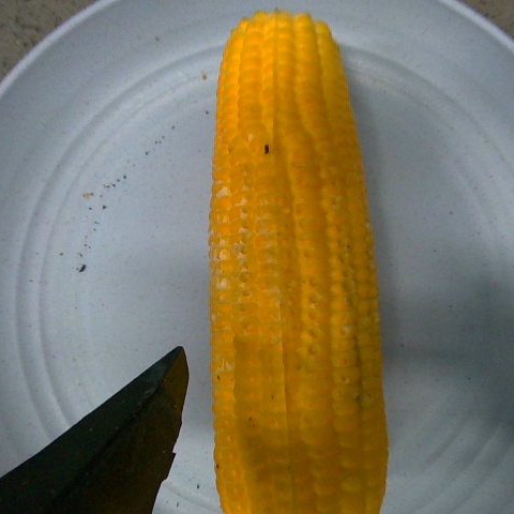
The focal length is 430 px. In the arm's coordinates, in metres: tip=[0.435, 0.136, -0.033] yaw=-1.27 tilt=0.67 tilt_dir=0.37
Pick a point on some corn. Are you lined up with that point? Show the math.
Corn: pixel (301, 438)
Where the gripper would land if lowered straight down: (352, 355)
Offset right in the picture ≈ -0.013 m
Offset up in the picture ≈ -0.020 m
Picture right, in the arm's axes = (cos(yaw), sin(yaw)) = (cos(-1.27), sin(-1.27)) = (0.296, -0.955)
Picture up, in the arm's axes = (-sin(yaw), cos(yaw)) = (0.955, 0.296)
Move = offset right · picture right + offset up · picture up = -0.013 · (0.296, -0.955) + (-0.020) · (0.955, 0.296) = (-0.023, 0.006) m
New position = tip + move = (0.435, 0.136) + (-0.023, 0.006) = (0.412, 0.142) m
Distance to move = √((-0.023)² + 0.006²) = 0.024 m
Lined up (within 0.02 m)? 0.024 ≥ 0.02, so no
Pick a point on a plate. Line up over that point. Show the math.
Plate: pixel (503, 252)
Where the gripper would land if lowered straight down: (352, 355)
Offset right in the picture ≈ 0.053 m
Offset up in the picture ≈ 0.033 m
Picture right, in the arm's axes = (cos(yaw), sin(yaw)) = (cos(-1.27), sin(-1.27)) = (0.296, -0.955)
Picture up, in the arm's axes = (-sin(yaw), cos(yaw)) = (0.955, 0.296)
Move = offset right · picture right + offset up · picture up = 0.053 · (0.296, -0.955) + 0.033 · (0.955, 0.296) = (0.047, -0.041) m
New position = tip + move = (0.435, 0.136) + (0.047, -0.041) = (0.482, 0.095) m
Distance to move = √(0.047² + (-0.041)²) = 0.062 m
Lined up before moving (within 0.02 m)? 0.062 ≥ 0.02, so no
